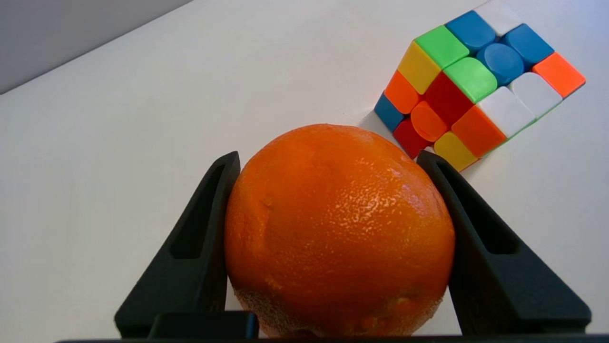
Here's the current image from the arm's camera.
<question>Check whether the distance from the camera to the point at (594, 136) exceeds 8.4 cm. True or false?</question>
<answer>true</answer>
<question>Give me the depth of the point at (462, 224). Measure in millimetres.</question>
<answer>83 mm</answer>
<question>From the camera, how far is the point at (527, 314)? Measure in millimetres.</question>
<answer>62 mm</answer>
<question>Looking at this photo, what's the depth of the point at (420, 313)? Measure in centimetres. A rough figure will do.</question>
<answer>8 cm</answer>
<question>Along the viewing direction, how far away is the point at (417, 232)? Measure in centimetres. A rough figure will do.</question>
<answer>7 cm</answer>
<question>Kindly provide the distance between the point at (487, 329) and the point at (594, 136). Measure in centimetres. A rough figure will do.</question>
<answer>18 cm</answer>
